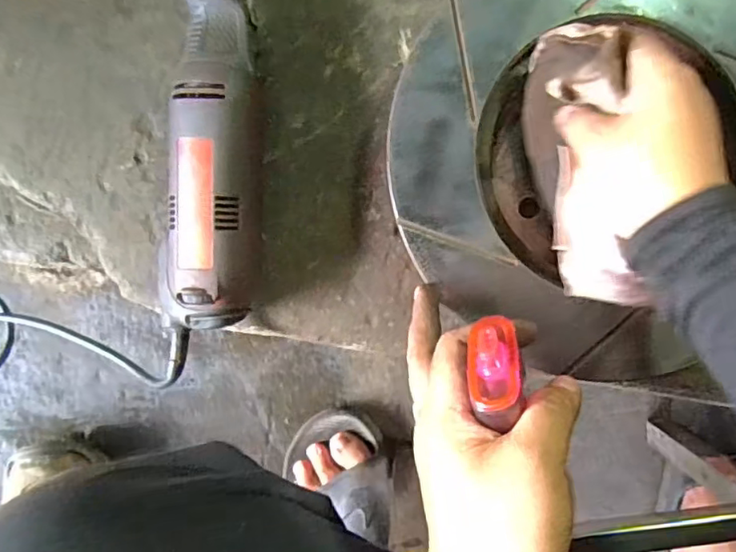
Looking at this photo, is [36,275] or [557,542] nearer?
[557,542]

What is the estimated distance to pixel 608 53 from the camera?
10.44 inches

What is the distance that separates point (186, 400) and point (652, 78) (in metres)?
0.522

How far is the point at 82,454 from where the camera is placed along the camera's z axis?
0.613 m

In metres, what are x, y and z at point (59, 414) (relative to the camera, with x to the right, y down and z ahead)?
(-0.294, 0.134, 0.621)

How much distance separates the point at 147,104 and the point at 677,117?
29.8 centimetres

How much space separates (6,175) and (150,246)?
0.303 ft

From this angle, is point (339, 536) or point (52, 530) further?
point (339, 536)

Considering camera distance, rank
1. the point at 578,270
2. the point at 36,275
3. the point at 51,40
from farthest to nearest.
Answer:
the point at 36,275
the point at 51,40
the point at 578,270

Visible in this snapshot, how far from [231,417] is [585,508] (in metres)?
0.379

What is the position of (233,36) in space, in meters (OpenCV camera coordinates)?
(-0.072, -0.132, 0.332)

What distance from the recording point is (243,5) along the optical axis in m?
0.332

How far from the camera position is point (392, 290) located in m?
0.374

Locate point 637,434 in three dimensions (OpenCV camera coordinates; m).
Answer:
(0.286, 0.168, 0.597)

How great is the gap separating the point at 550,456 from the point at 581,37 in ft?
0.672

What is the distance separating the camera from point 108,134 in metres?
0.373

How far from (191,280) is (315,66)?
150mm

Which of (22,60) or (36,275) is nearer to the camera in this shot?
(22,60)

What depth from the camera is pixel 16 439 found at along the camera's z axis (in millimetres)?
630

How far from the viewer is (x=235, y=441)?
62.0 centimetres

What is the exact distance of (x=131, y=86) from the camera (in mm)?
372

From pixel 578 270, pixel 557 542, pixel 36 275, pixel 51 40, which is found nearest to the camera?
pixel 557 542

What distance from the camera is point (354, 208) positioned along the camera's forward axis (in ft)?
1.222
